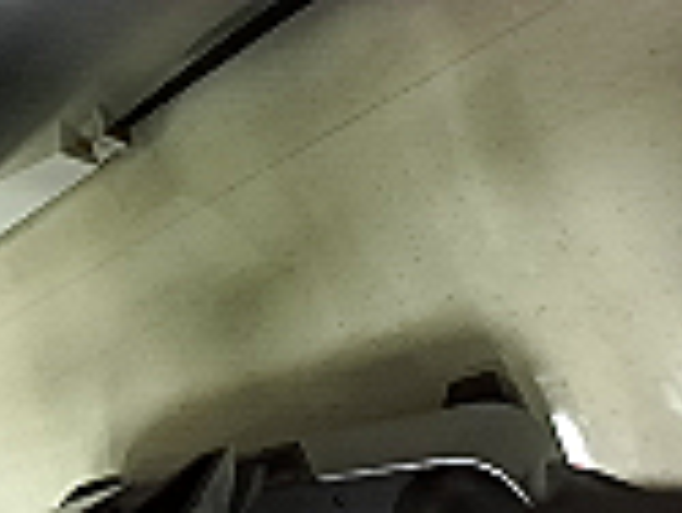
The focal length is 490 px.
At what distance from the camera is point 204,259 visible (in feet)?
2.537

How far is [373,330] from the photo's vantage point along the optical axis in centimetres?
67.0

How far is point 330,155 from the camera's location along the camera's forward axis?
716mm

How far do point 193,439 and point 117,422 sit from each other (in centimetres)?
15.6

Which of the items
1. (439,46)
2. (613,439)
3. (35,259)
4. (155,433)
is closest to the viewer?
(613,439)

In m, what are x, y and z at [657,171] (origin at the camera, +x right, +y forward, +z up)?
(0.360, 0.578, 0.097)

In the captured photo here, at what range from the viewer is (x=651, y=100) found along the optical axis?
587 millimetres

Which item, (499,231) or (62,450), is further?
(62,450)

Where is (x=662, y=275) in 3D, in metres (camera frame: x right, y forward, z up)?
(0.359, 0.565, -0.021)

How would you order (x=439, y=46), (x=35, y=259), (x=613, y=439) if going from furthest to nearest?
(x=35, y=259) → (x=439, y=46) → (x=613, y=439)

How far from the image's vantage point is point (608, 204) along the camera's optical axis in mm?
592

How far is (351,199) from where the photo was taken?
0.698 m

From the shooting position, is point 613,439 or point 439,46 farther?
point 439,46

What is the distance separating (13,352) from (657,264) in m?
1.045

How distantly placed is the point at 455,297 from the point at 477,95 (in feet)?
0.872

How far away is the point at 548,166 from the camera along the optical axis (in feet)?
2.024

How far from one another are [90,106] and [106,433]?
533 mm

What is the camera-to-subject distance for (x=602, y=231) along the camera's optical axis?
59.0 cm

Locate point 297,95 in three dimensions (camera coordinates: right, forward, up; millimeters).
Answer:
(-66, 742, 243)

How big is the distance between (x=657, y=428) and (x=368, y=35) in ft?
2.006

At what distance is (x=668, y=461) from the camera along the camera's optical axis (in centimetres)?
54.5

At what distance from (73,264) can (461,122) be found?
0.702 meters

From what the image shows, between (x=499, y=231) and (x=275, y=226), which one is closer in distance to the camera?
(x=499, y=231)
